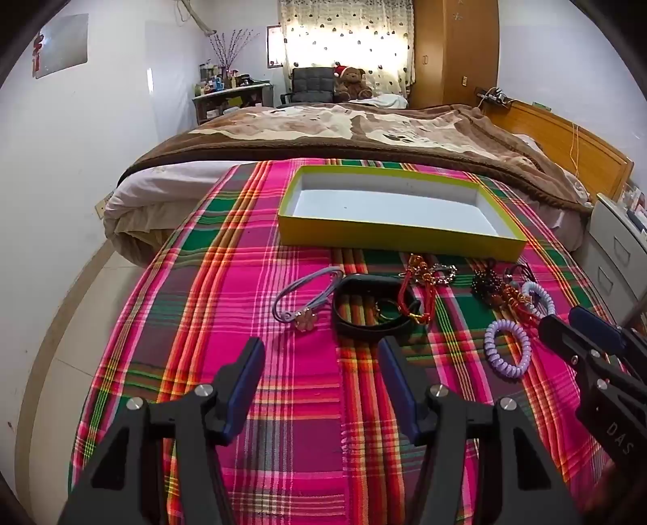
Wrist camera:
(1) I need to know: is pixel x=405, y=236 over 30 cm from the camera? Answer in JSON.
Solution: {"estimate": false}
(2) camera to pixel x=261, y=253 distance pls
(in cm) Answer in JSON.
Solution: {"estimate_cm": 23.9}
(3) the depth at pixel x=227, y=147, in cm? Answer in JSON.
Solution: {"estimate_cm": 56.0}
(4) Would pixel x=368, y=402 be more than 21 cm from the camera in this shot? Answer in JSON.
Solution: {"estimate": false}
(5) Out of pixel x=238, y=209 and pixel x=513, y=308, which one is the farther away? Answer in JSON.
Solution: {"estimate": "pixel x=238, y=209"}
